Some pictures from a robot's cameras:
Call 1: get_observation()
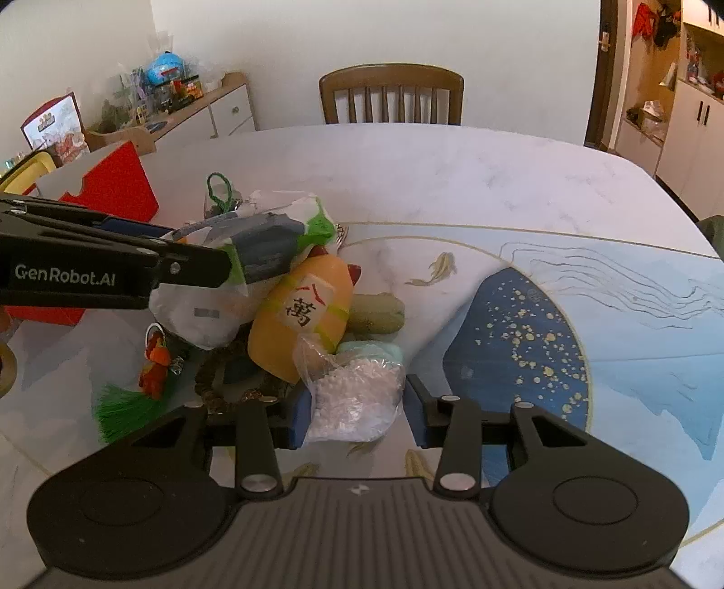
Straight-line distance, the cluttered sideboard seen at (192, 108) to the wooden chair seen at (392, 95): 613 millimeters.
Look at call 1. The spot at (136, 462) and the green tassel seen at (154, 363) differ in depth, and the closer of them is the spot at (136, 462).
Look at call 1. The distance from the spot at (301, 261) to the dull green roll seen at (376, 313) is 60 millimeters.
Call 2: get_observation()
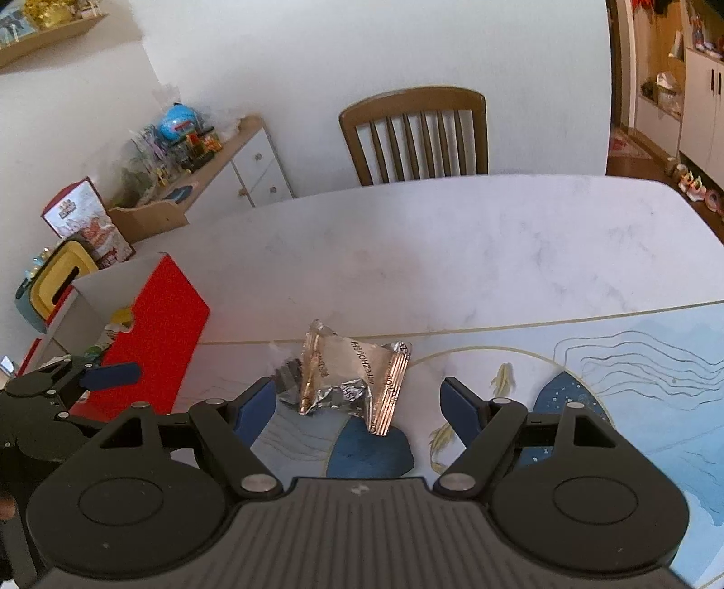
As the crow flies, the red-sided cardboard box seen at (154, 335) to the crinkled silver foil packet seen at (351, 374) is 229 millimeters.
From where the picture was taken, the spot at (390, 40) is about 812 millimeters away.
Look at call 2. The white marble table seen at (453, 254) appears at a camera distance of 383 millimeters.
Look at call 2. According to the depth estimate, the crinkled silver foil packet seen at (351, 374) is 261 millimeters from the camera.
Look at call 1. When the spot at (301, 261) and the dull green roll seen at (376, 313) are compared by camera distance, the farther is the dull green roll seen at (376, 313).
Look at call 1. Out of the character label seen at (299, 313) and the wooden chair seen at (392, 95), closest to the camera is the character label.
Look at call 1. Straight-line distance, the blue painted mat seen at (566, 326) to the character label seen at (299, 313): 185 millimeters.
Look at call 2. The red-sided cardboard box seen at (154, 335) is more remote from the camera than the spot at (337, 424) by 45 millimeters.
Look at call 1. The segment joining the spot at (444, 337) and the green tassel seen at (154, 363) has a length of 194 millimeters.
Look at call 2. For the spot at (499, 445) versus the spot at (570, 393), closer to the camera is the spot at (499, 445).
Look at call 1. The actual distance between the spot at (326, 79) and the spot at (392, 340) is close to 968 millimeters.
